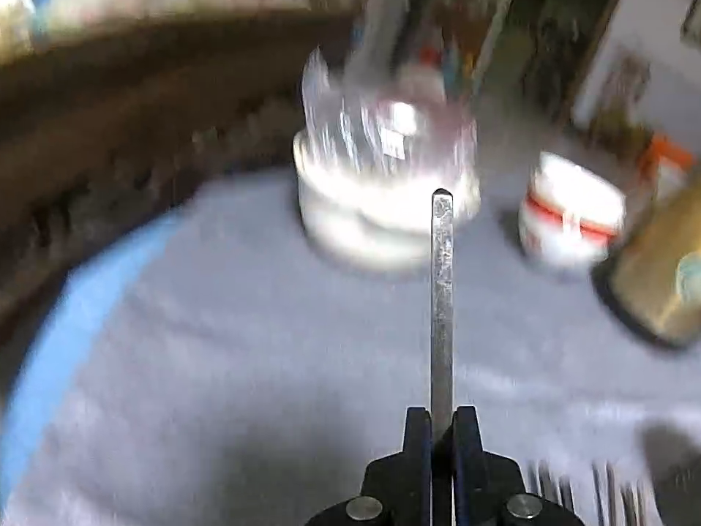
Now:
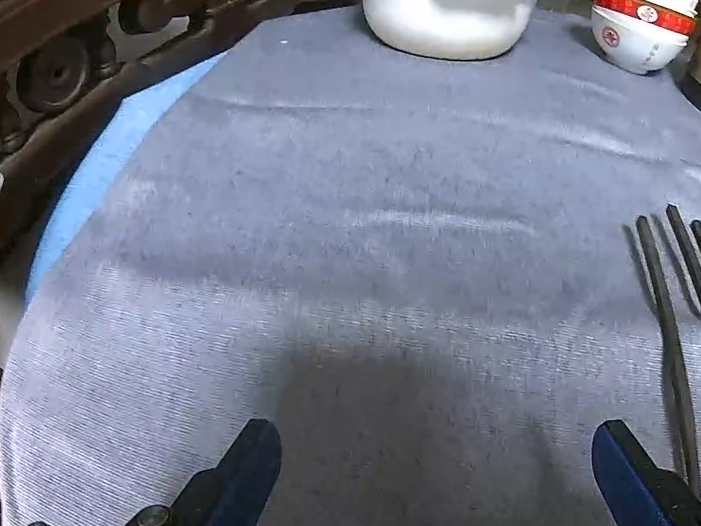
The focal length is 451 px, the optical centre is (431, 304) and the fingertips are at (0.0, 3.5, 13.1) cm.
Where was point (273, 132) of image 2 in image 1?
[203, 363]
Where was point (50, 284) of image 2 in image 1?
[20, 493]
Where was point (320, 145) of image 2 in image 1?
[243, 386]
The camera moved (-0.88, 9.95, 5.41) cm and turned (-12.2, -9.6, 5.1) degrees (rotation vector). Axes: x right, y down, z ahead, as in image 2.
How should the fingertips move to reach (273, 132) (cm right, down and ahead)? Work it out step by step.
In image 1: (203, 363)
Lens distortion: too large to triangulate
Depth by eye ≈ 25.7 cm
Right of the camera ≈ -10.0 cm
Down from the camera ≈ -10.9 cm
From the fingertips = (right, down, depth) - fingertips = (-10.0, -10.9, 25.7) - (0.0, 3.5, 13.1) = (-10.0, -14.4, 12.6) cm
If I closed now, would that point be between the fingertips? no
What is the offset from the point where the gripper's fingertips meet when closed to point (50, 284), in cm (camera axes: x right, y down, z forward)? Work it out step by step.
In image 1: (20, 493)
Lens distortion: too large to triangulate
Depth by eye ≈ 16.5 cm
Right of the camera ≈ -19.1 cm
Down from the camera ≈ -1.0 cm
From the fingertips = (right, down, depth) - fingertips = (-19.1, -1.0, 16.5) - (0.0, 3.5, 13.1) = (-19.1, -4.5, 3.4) cm
If I closed now, would that point be between the fingertips? no
